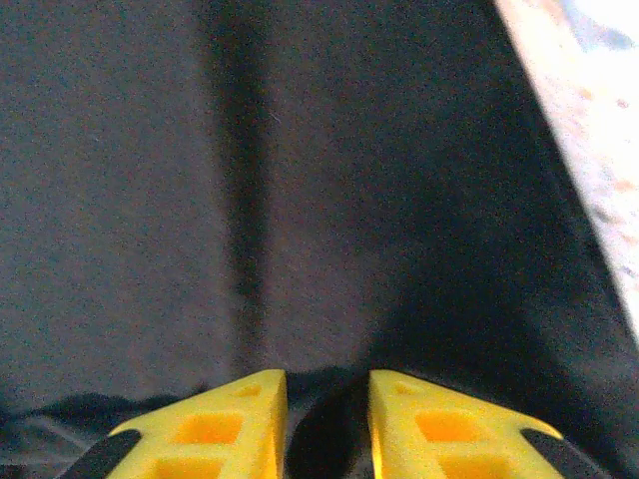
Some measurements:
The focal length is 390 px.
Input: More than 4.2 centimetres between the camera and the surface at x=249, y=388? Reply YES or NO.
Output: YES
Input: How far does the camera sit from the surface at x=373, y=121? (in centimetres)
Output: Approximately 10.8 centimetres.
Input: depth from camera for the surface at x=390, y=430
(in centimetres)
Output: Roughly 6.5 centimetres from the viewpoint.
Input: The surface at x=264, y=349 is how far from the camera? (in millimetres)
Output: About 157 millimetres.
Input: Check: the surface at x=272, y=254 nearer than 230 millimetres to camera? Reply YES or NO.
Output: YES
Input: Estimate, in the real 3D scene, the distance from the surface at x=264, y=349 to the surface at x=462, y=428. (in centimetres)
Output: My estimate is 9.9 centimetres.
